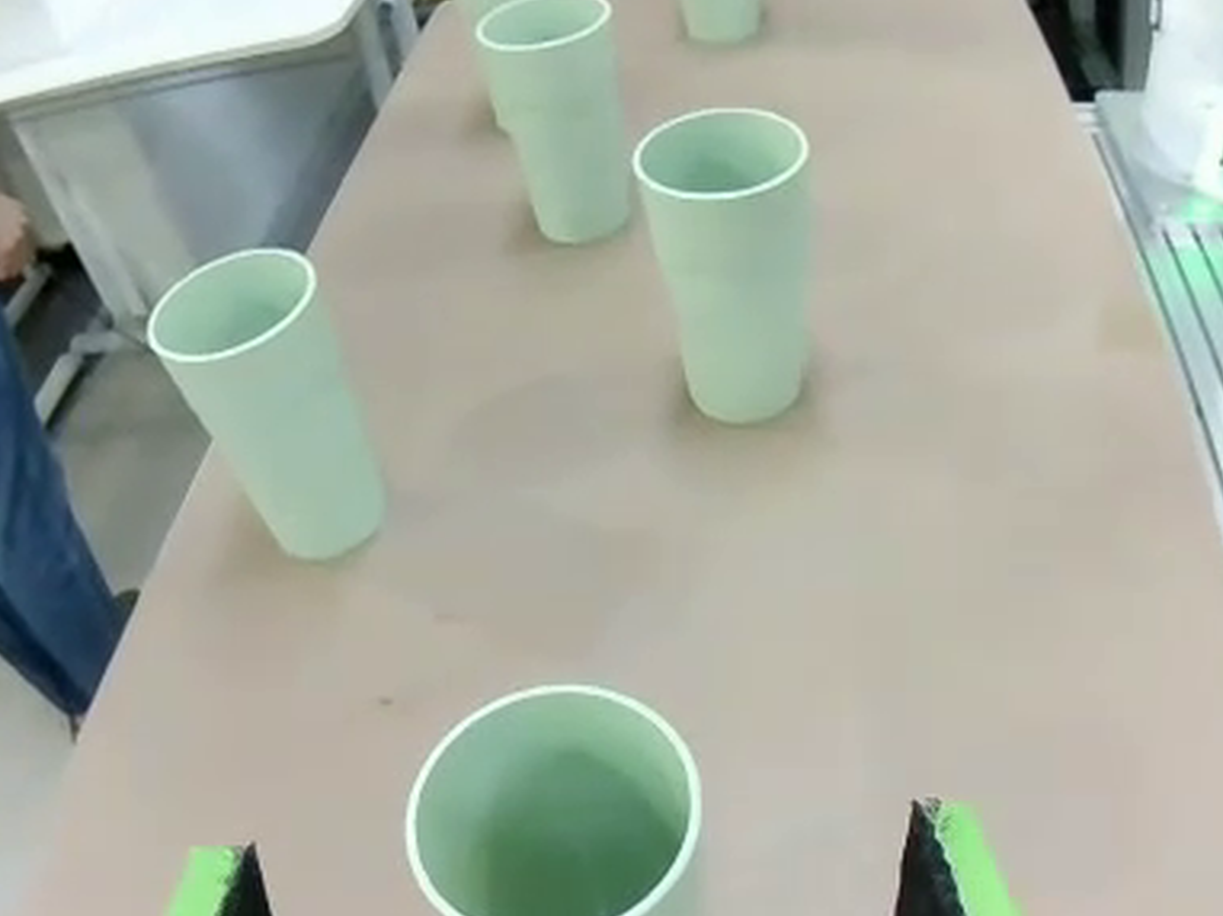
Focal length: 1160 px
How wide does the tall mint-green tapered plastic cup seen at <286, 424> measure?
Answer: Around 8 centimeters
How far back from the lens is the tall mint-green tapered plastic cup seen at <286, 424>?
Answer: Around 57 centimeters
